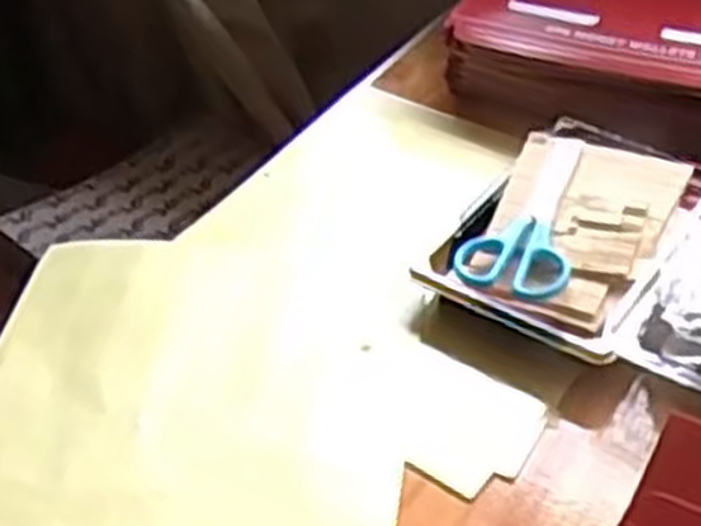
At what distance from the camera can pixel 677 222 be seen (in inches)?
22.15

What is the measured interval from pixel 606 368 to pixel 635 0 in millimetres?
271

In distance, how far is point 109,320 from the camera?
22.59 inches

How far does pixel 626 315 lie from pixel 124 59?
86.4 cm

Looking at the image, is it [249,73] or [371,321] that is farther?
[249,73]

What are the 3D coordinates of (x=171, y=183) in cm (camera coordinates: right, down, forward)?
(-17.1, -7.6, 106.6)

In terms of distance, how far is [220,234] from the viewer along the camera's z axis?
0.607m

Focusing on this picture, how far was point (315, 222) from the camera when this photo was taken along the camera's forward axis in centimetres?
60.5

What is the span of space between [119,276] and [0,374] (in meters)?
0.082

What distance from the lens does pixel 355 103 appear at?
0.704 m

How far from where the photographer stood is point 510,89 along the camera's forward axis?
0.675 m

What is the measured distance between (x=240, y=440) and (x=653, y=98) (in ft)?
1.009

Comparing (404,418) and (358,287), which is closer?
(404,418)

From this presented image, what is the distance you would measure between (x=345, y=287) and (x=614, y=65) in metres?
0.219

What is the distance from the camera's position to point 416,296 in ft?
1.839

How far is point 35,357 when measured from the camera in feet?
1.819

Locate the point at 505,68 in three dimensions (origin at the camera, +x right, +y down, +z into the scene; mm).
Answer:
(94, -118, 675)

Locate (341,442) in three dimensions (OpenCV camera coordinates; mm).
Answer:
(-4, 80, 504)

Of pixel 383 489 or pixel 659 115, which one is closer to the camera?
pixel 383 489

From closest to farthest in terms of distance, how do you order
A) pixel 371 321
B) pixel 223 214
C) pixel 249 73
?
pixel 371 321, pixel 223 214, pixel 249 73

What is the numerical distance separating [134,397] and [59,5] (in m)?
0.778

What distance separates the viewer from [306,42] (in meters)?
1.126

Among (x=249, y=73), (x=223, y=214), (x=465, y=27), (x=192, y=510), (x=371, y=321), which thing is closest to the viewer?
(x=192, y=510)
